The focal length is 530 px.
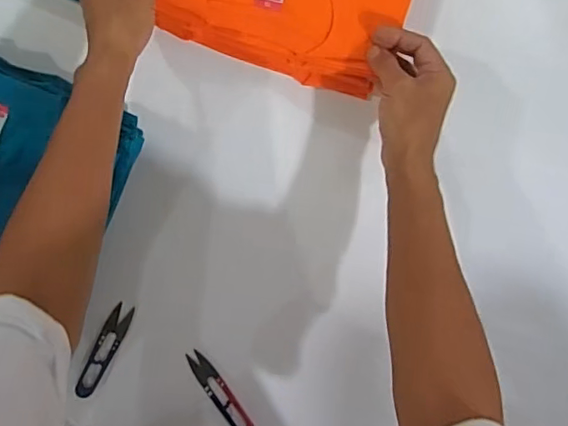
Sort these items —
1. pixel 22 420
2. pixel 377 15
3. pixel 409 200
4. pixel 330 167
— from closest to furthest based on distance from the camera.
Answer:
pixel 22 420, pixel 409 200, pixel 377 15, pixel 330 167

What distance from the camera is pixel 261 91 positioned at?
0.59m

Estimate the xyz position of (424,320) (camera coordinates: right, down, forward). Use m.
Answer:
(0.123, 0.094, 0.481)

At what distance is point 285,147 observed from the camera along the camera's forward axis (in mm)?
605

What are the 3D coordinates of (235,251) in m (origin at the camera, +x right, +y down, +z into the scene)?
(-0.057, 0.044, 0.617)

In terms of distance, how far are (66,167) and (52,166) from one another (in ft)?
0.04

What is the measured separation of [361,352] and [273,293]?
11.9 centimetres

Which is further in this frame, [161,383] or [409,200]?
[161,383]

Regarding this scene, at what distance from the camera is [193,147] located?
598 millimetres

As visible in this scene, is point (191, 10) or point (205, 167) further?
point (205, 167)

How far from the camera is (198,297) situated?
617 millimetres

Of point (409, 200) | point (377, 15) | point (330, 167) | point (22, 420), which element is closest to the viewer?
point (22, 420)

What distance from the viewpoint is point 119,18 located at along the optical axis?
0.46m

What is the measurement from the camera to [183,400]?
62.9 cm

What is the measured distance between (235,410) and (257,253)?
18.7 cm

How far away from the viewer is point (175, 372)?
0.63 m

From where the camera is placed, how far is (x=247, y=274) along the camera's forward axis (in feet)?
2.04

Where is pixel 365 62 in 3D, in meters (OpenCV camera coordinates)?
(0.084, -0.157, 0.560)

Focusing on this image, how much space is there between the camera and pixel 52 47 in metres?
0.58

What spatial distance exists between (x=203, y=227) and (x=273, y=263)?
3.58 inches

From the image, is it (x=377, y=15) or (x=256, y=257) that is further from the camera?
(x=256, y=257)

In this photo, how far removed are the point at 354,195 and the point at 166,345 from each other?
0.28 meters

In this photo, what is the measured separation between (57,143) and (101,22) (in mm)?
115
